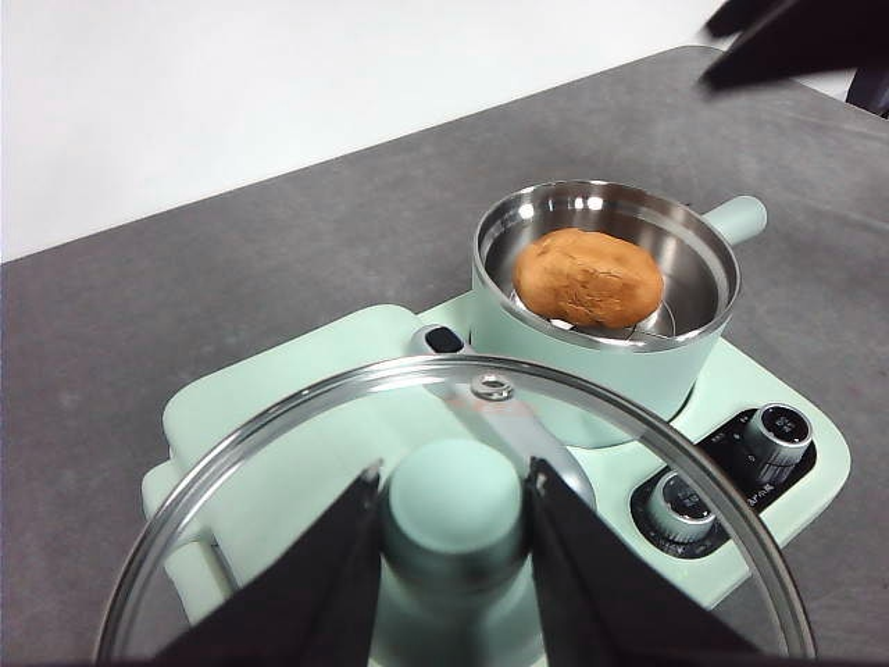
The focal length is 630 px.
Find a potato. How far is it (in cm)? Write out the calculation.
Location: (588, 277)
Opposite edges: (514, 265), (663, 294)
Size in pixels = √((663 - 514)² + (294 - 265)²) = 152 px
Actual size ≈ 9.1 cm
Depth = focal length × actual size / size in pixels = 630 × 9.1 / 152 = 37.7 cm
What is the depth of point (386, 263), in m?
0.58
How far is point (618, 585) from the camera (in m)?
0.08
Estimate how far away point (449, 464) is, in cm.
12.4
